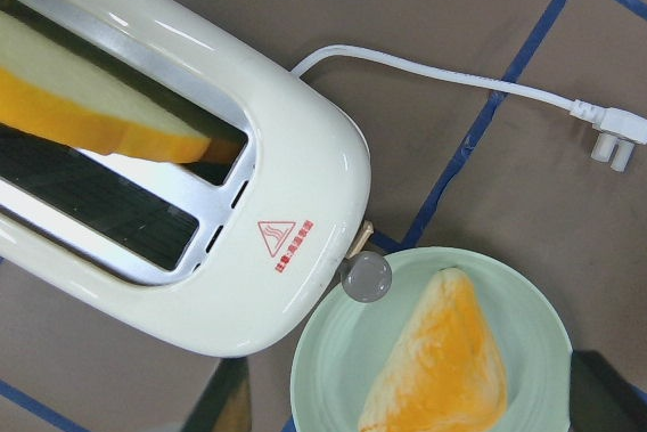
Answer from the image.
[request] How far ahead, along the approach direction, is the small grey knob at (366, 271) from the gripper fingers, in cm?
[reply] 8.7
[request] Which direction and how far sideways to align the fingertips with the small grey knob at (366, 271), in cm? Count right as positive.
[reply] -1.2
